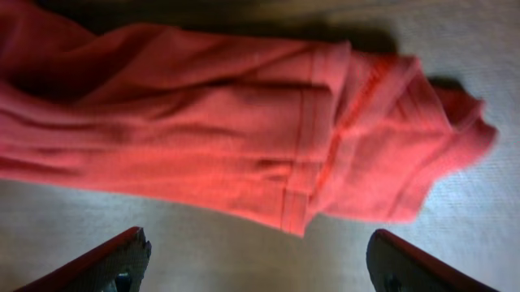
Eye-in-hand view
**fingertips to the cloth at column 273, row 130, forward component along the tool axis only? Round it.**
5cm more.

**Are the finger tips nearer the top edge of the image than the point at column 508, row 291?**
Yes.

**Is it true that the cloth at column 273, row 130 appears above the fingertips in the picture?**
Yes.

